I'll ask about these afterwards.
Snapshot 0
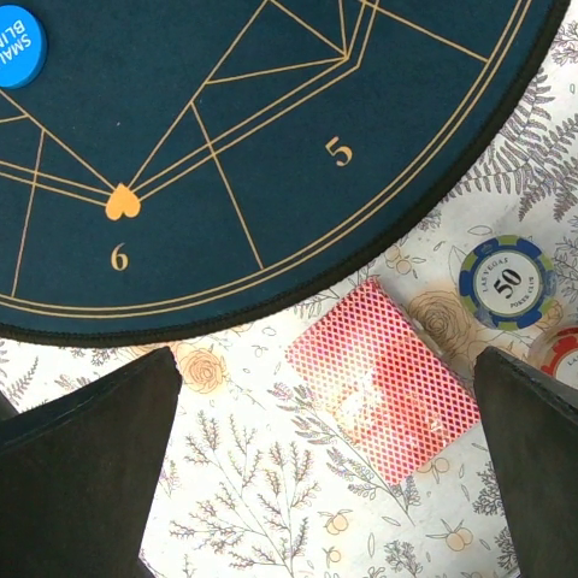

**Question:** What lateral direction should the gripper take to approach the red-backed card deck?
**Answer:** right

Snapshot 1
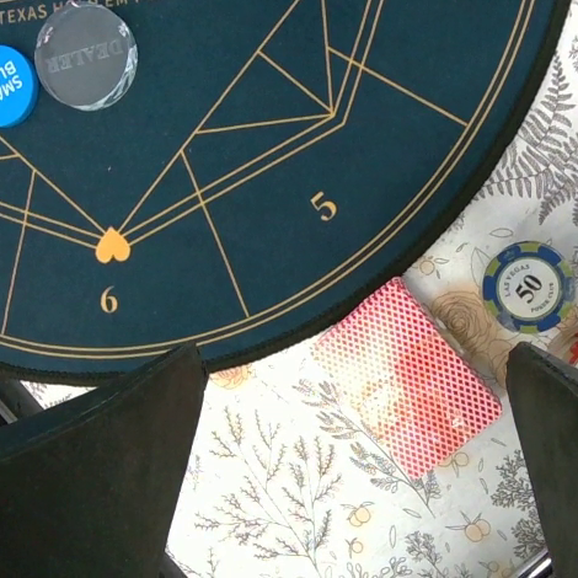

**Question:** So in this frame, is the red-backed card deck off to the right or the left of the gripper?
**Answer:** right

